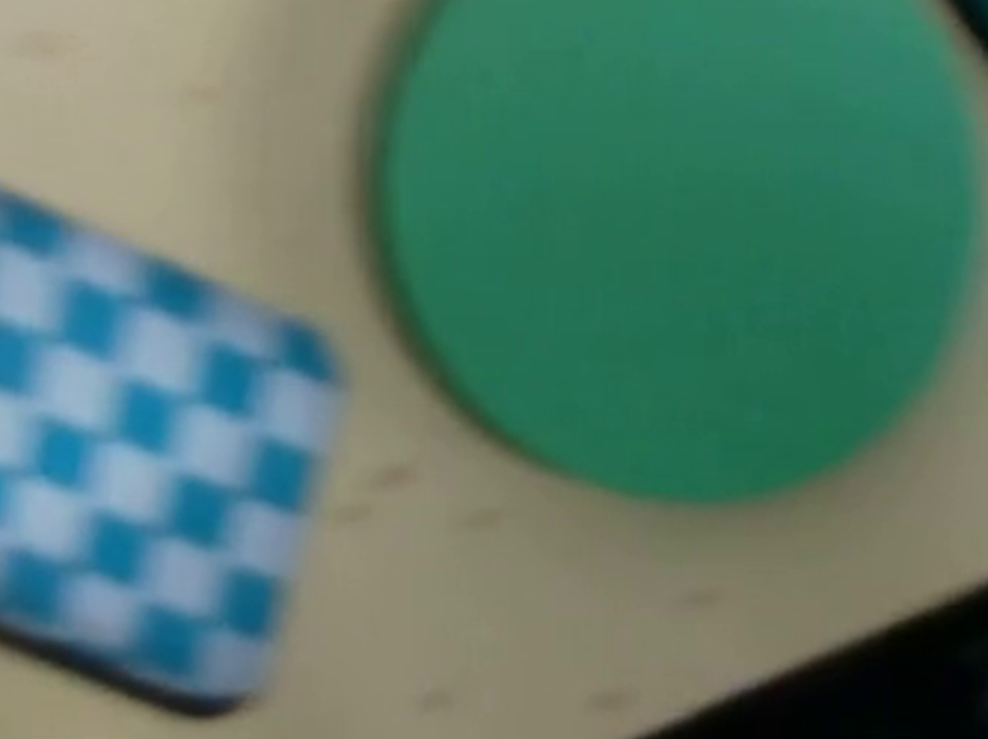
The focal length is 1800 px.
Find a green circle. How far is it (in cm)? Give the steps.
Location: (674, 182)
Opposite edges: (376, 127), (970, 246)
Apparent span = sqrt((970 - 376)^2 + (246 - 127)^2) = 606 px
Actual span: about 3.3 cm
Depth = focal length * actual span / apparent span = 1800 * 3.3 / 606 = 9.8 cm
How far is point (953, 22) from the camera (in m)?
0.105
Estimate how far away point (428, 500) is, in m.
0.109
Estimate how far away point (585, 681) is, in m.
0.113
